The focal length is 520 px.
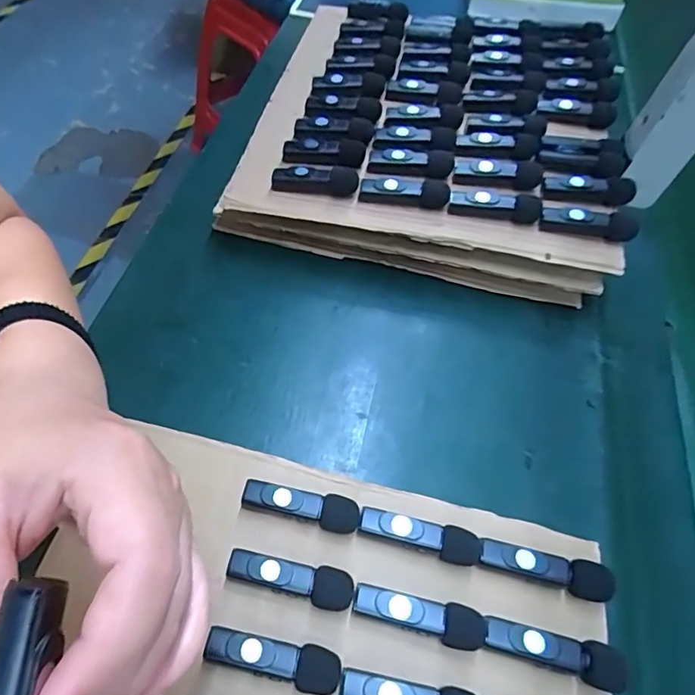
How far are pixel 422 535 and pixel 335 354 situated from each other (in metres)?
0.136

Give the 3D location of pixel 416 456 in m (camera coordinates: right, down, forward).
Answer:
(0.042, 0.069, 0.332)

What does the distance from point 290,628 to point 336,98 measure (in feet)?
1.317

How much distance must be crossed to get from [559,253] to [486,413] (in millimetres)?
125

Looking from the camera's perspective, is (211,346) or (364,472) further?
(211,346)

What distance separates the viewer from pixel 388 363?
1.203 feet

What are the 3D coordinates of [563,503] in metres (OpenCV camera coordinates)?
(0.127, 0.093, 0.322)

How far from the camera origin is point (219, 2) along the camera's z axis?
1.263 meters

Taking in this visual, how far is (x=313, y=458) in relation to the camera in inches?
12.60

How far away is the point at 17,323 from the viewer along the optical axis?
0.234 m

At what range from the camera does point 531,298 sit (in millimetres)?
410

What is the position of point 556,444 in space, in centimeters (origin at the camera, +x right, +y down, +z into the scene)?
(13.2, 6.2, 34.7)

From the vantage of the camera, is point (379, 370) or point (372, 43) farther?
point (372, 43)

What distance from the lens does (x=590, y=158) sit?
16.60 inches

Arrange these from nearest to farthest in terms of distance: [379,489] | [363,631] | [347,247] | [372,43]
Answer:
[363,631]
[379,489]
[347,247]
[372,43]

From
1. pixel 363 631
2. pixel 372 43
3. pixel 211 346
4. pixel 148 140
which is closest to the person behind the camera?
pixel 363 631

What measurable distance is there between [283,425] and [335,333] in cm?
8.4

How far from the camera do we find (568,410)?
0.360 m

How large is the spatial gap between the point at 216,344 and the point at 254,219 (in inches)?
4.16

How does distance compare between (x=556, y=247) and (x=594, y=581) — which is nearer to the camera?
(x=594, y=581)

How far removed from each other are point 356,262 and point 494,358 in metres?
0.130

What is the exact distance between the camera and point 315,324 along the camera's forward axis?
15.04 inches

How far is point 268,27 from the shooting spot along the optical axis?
1.138m
